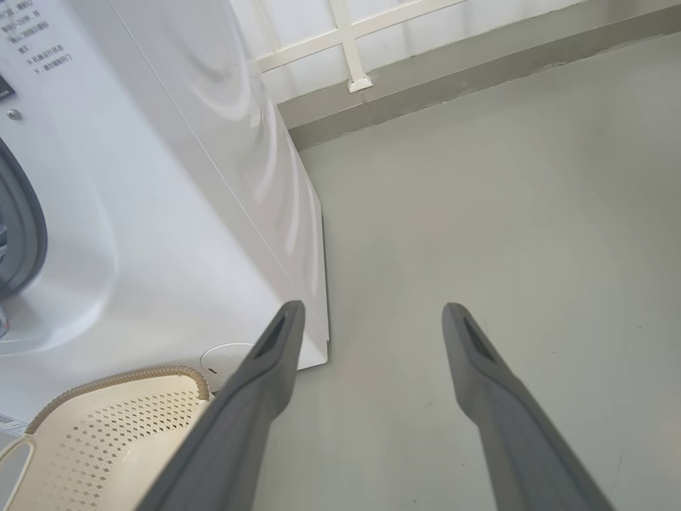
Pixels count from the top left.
### camera-to-basket seen at (114,433) minus camera-to-pixel (6,174)?
The basket seen at (114,433) is farther by 224 mm.

